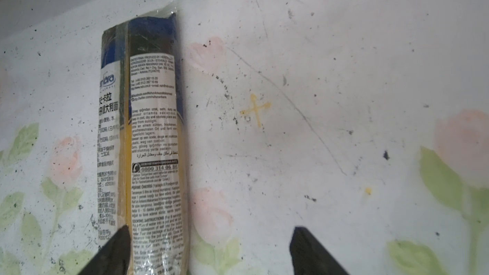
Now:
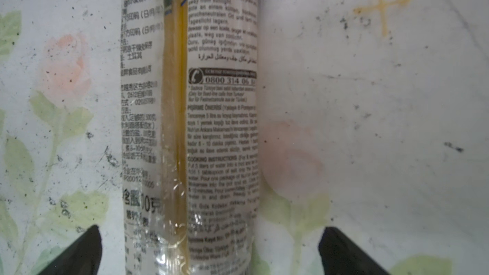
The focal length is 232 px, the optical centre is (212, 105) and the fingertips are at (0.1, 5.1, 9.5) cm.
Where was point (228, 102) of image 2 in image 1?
[156, 181]
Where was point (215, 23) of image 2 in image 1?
[147, 134]
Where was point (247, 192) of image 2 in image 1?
[172, 241]
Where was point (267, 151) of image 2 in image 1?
[196, 210]
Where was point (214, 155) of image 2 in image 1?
[148, 217]
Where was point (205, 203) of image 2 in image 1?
[143, 250]
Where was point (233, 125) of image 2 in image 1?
[160, 196]
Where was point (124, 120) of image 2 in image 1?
[99, 196]
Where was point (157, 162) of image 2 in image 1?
[115, 224]
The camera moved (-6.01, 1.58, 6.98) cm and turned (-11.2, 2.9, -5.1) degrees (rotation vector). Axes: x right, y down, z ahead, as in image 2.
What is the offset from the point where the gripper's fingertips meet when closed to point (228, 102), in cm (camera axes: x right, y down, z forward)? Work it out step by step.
Match in image 1: (156, 181)
Lens distortion: small
Corrected for the turn = (156, 181) rotated by (11.2, -2.9, 5.1) degrees = (142, 128)
Parallax in x = 142 - 228 = -86 px
Pixels from centre = 142 - 212 = -70 px
Depth = (focal length × move right - pixels from centre × move ahead) / parallax = (232 × (-6.01) - (-70) × 6.98) / (-86) = (-1394.32 - (-488.6)) / (-86) = -905.72 / (-86) = 10.5 cm
Right of the camera = (x - centre x) × depth / focal length = (228 - 212) × 10.5 / 232 = 0.7 cm
Down from the camera = (y - centre y) × depth / focal length = (102 - 105) × 10.5 / 232 = -0.1 cm
From the fingertips = (right, down, depth) - fingertips = (0.7, -0.1, 10.5) - (0.1, 5.1, 9.5) = (0.6, -5.2, 1.0) cm
Between the fingers? no
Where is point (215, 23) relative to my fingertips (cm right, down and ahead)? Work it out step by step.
Match in image 1: (147, 134)
Lens distortion: small
Corrected for the turn = (147, 134) rotated by (11.2, -2.9, 5.1) degrees = (134, 82)
Parallax in x = 134 - 215 = -81 px
Pixels from centre = 134 - 212 = -78 px
Depth = (focal length × move right - pixels from centre × move ahead) / parallax = (232 × (-6.01) - (-78) × 6.98) / (-81) = (-1394.32 - (-544.44)) / (-81) = -849.88 / (-81) = 10.5 cm
Right of the camera ≈ 0.1 cm
Down from the camera ≈ -3.4 cm
From the fingertips = (right, down, depth) - fingertips = (0.1, -3.4, 10.5) - (0.1, 5.1, 9.5) = (0.0, -8.5, 1.0) cm
Between the fingers? no
